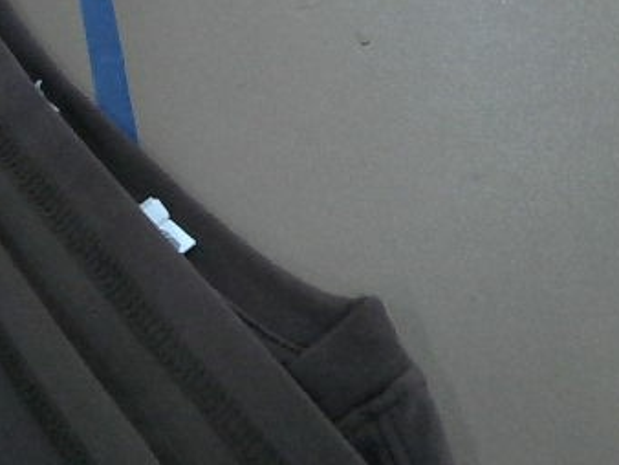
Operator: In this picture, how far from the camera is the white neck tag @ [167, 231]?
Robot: Around 22.6 cm
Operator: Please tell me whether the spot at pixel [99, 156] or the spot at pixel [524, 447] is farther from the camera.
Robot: The spot at pixel [99, 156]
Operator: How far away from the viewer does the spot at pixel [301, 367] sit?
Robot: Around 21.0 cm
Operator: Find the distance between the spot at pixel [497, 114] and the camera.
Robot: Around 22.9 cm
